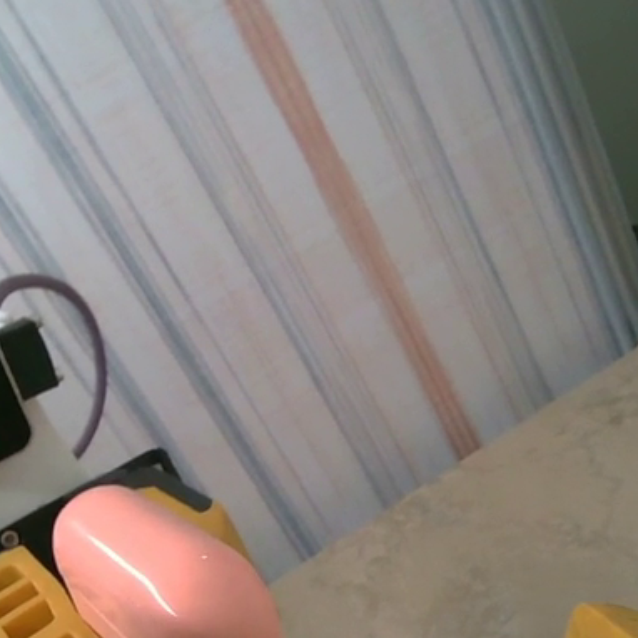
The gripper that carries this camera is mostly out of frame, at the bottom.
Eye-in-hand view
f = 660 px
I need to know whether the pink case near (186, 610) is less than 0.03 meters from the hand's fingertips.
yes
